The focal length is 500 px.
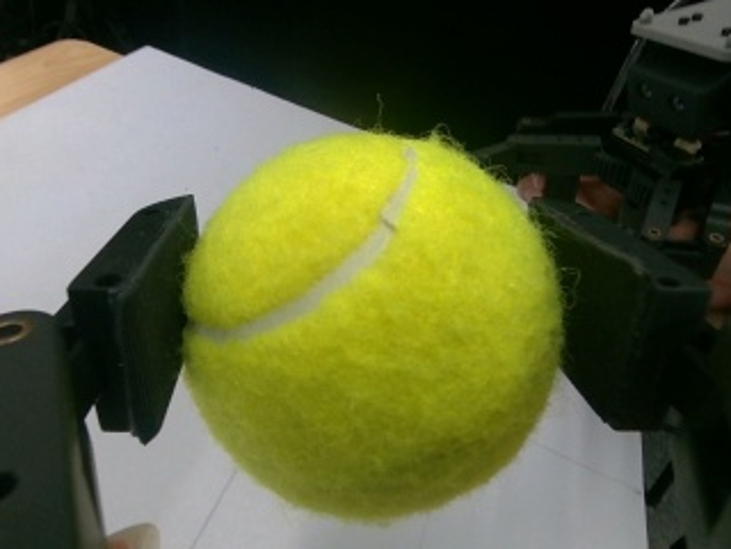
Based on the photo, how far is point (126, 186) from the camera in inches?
13.85

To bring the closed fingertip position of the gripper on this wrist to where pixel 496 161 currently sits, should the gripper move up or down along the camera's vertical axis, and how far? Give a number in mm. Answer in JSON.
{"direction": "up", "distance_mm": 58}

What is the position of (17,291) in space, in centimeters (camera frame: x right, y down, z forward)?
(-20.0, 1.0, 26.9)

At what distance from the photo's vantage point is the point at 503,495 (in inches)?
10.23

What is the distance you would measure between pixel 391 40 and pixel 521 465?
1036mm

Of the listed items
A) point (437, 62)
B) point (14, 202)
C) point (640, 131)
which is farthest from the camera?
point (437, 62)

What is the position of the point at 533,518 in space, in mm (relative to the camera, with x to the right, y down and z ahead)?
(84, 123, 255)

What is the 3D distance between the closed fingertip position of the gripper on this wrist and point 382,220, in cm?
4.4

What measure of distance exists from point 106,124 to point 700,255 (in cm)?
41.5

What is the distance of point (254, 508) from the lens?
0.223 meters

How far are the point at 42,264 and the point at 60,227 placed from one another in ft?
0.111

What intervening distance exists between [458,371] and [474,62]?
111.0 centimetres

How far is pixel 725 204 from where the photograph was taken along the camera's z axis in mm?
220

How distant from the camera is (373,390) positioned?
66 millimetres

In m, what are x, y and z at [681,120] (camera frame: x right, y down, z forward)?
(0.143, -0.070, 0.234)

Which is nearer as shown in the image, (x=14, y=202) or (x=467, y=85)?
(x=14, y=202)

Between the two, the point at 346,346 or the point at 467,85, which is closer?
the point at 346,346

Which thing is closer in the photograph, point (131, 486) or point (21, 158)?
point (131, 486)

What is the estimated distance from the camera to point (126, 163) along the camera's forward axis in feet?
1.216

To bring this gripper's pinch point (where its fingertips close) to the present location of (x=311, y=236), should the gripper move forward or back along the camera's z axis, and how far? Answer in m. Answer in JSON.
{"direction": "back", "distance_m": 0.042}

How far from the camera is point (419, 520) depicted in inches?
9.43

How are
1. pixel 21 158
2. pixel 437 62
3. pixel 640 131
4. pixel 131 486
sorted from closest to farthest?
1. pixel 131 486
2. pixel 640 131
3. pixel 21 158
4. pixel 437 62

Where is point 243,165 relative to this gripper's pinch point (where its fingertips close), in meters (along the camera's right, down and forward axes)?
(-0.098, -0.085, 0.294)

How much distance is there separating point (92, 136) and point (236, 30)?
1018mm

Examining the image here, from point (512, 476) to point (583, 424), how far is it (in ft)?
0.211

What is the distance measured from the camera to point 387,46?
1.116 meters

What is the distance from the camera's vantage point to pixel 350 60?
46.14 inches
